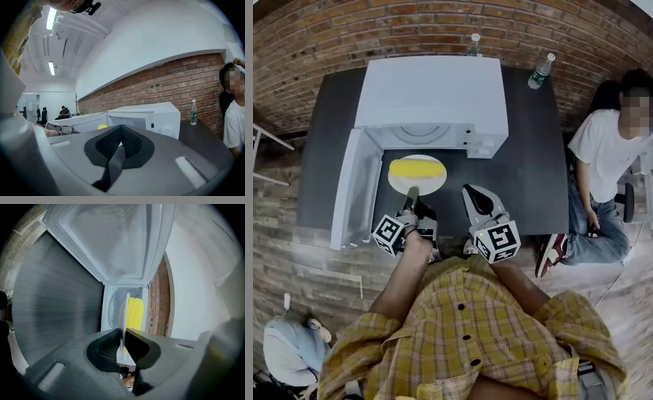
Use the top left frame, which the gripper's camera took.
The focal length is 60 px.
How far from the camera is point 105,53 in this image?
103.8cm

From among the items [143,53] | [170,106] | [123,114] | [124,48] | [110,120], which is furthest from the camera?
[124,48]

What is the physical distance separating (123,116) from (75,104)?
14.267 feet

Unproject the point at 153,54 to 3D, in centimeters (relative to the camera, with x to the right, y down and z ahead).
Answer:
(33.6, -46.4, 50.6)

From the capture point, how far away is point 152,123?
22.4 cm

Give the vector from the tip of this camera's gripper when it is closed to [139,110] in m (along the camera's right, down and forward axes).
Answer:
(0.091, 0.016, 0.177)

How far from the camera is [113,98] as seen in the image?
1094mm

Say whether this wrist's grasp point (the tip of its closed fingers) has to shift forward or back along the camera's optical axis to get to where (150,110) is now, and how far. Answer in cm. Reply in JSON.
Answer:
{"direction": "forward", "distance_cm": 13.5}

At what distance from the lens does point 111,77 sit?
0.922 m

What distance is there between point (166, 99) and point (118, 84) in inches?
30.08

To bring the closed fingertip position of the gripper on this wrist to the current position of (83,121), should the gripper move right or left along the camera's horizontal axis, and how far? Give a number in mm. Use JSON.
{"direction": "left", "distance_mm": 236}

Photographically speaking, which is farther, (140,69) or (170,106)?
(140,69)

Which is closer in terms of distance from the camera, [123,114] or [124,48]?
[123,114]

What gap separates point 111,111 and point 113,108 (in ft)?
2.383

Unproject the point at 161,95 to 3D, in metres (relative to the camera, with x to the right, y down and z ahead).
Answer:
(0.444, -0.016, 0.599)

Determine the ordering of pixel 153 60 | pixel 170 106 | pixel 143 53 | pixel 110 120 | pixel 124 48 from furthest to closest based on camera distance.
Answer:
pixel 124 48
pixel 143 53
pixel 153 60
pixel 110 120
pixel 170 106

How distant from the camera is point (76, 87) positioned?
2877 millimetres

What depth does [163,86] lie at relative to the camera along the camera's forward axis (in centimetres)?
58.1

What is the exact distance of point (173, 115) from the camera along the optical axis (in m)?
0.151

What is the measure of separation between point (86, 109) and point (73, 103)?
1.965 m

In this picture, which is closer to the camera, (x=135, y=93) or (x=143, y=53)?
(x=143, y=53)

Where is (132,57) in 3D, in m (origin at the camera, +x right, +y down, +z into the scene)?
(0.121, -0.516, 0.670)

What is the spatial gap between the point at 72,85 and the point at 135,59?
449.3 centimetres

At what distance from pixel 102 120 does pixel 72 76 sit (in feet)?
14.833

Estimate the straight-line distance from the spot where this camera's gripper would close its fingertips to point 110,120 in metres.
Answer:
0.368

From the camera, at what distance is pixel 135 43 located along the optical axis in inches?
24.71

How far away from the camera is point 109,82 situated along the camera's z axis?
98.9 centimetres
